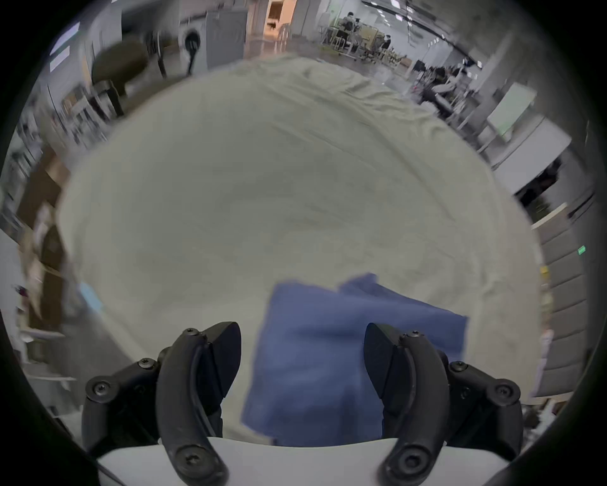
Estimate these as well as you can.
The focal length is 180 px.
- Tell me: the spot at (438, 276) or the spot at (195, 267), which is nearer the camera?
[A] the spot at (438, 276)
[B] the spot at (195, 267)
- [B]
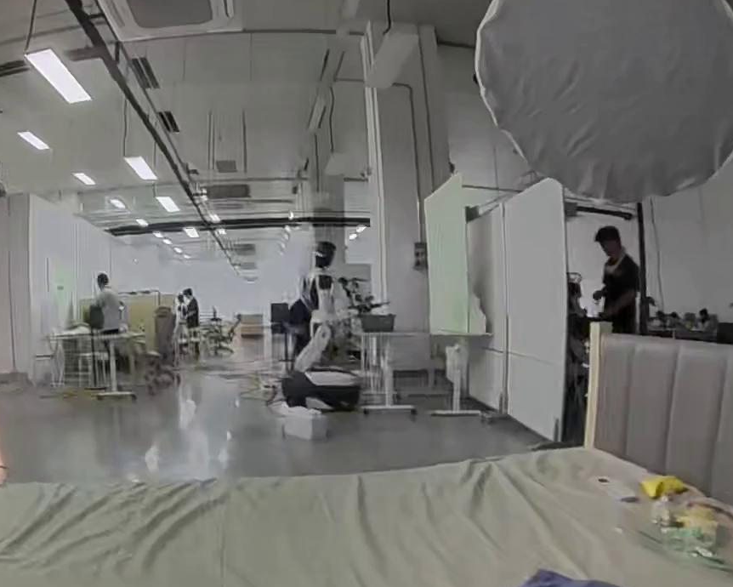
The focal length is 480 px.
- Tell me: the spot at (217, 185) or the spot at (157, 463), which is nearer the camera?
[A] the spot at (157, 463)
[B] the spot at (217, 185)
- [A]
